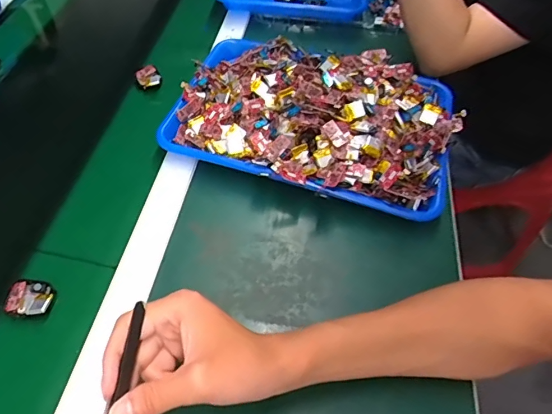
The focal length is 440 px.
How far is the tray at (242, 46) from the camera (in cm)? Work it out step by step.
Edge pixels: (168, 113), (448, 194)
Real size ≈ 35.8 cm
Apparent size = √((448 - 168)² + (194 - 113)²) = 291 px
Depth = focal length · real size / apparent size = 440 · 35.8 / 291 = 54.1 cm
